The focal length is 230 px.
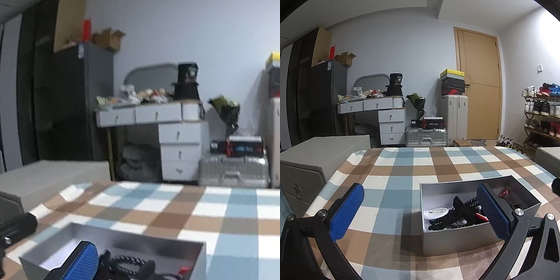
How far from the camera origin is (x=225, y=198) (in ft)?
1.548

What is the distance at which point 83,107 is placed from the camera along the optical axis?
2097 millimetres

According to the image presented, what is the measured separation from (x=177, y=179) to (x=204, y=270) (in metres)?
1.647

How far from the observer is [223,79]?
77.95 inches

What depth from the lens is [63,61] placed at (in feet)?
7.138

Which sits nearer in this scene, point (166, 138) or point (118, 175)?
point (166, 138)

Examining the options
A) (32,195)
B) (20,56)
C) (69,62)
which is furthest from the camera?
(20,56)

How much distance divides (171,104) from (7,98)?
94.07 inches

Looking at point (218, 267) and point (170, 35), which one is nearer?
point (218, 267)

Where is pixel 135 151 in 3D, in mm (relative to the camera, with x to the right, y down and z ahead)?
(-42, 103, 2151)

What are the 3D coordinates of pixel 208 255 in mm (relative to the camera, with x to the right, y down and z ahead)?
(87, 155, 268)

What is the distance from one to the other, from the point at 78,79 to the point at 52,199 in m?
1.755

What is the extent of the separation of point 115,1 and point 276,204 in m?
2.794

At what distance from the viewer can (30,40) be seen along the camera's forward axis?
2.515 meters

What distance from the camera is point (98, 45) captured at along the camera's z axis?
2186 millimetres

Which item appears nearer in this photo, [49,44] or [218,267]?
[218,267]

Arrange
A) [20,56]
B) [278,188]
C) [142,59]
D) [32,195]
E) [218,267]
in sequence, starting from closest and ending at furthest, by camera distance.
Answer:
[218,267], [32,195], [278,188], [142,59], [20,56]

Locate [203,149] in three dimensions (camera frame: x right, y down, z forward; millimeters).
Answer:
(495, 75, 1745)

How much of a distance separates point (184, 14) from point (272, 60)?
107.5 centimetres

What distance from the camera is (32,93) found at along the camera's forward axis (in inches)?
99.91

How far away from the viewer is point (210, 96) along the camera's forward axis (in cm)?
205.0

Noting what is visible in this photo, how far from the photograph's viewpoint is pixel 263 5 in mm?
1712

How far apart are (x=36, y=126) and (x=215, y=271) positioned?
270.7 cm
